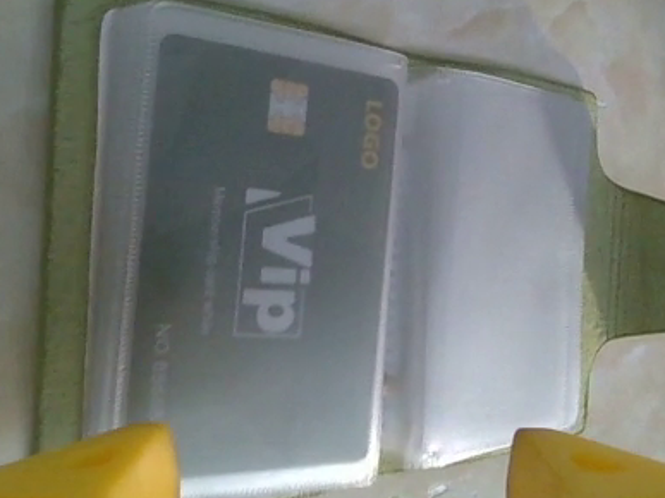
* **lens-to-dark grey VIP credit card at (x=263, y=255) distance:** 0.138 meters.
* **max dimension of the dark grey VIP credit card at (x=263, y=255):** 0.085 meters.
